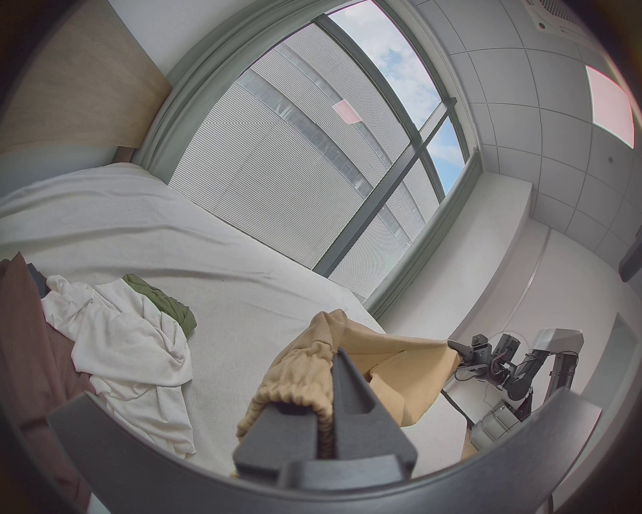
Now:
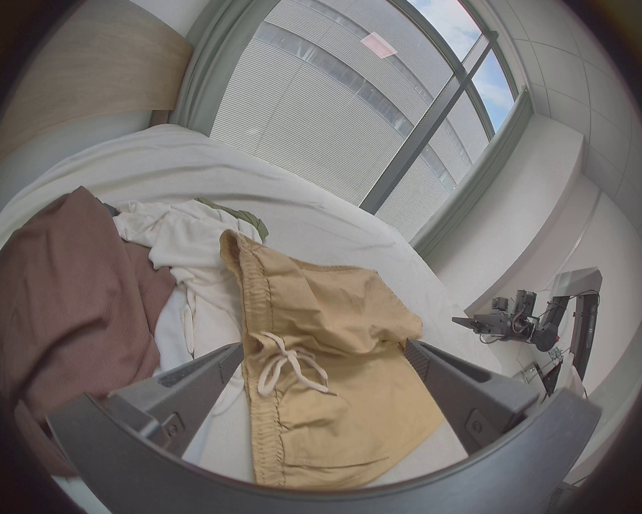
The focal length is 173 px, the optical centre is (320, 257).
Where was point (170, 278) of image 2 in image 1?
[90, 387]
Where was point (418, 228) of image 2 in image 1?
[373, 288]
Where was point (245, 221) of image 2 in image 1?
[169, 315]
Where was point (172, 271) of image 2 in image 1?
[91, 380]
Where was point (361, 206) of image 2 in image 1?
[315, 268]
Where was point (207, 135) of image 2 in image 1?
[165, 182]
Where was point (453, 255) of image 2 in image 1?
[407, 312]
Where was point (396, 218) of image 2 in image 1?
[351, 278]
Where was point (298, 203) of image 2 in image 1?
[242, 277]
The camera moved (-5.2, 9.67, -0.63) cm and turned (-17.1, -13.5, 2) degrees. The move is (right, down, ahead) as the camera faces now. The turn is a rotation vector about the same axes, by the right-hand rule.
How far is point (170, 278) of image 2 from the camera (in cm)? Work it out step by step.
Same point in image 1: (90, 387)
Lens distortion: too large to triangulate
Depth ≈ 16.2 cm
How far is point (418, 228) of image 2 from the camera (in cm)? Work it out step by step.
Same point in image 1: (373, 288)
Lens distortion: too large to triangulate
Depth ≈ 172.9 cm
